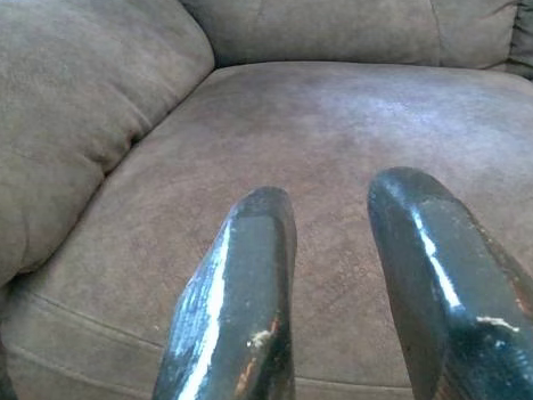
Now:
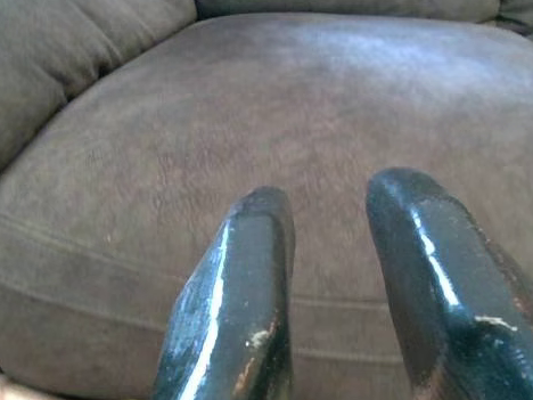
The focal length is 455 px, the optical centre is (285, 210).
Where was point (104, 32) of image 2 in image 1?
[135, 104]
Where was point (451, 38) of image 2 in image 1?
[467, 96]
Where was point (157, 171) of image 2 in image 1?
[199, 259]
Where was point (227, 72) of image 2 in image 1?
[256, 146]
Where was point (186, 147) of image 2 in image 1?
hidden
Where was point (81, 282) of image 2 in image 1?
[130, 367]
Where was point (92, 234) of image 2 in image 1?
[141, 323]
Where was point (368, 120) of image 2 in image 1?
hidden
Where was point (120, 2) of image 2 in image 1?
[148, 70]
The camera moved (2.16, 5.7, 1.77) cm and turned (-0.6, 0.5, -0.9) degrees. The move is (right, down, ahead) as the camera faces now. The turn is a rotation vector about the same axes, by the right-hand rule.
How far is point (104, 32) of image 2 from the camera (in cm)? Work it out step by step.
Match in image 1: (135, 104)
Lens distortion: small
With the camera's turn undone = (135, 104) rotated by (0.6, -0.5, 0.9) degrees = (132, 96)
Disparity in y = 96 − 32 = 64 px
Pixels from centre = 96 − 210 = -114 px
Depth = (focal length × move down − pixels from centre × move ahead) ÷ disparity = (455 × 5.7 − (-114) × 1.77) ÷ 64 = (2593.5 − (-201.78)) ÷ 64 = 2795.28 ÷ 64 = 43.7 cm
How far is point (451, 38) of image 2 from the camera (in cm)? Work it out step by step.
Match in image 1: (467, 96)
Lens distortion: small
With the camera's turn undone = (467, 96) rotated by (0.6, -0.5, 0.9) degrees = (465, 94)
Disparity in y = 94 − 38 = 56 px
Pixels from centre = 94 − 210 = -116 px
Depth = (focal length × move down − pixels from centre × move ahead) ÷ disparity = (455 × 5.7 − (-116) × 1.77) ÷ 56 = (2593.5 − (-205.32)) ÷ 56 = 2798.82 ÷ 56 = 50.0 cm
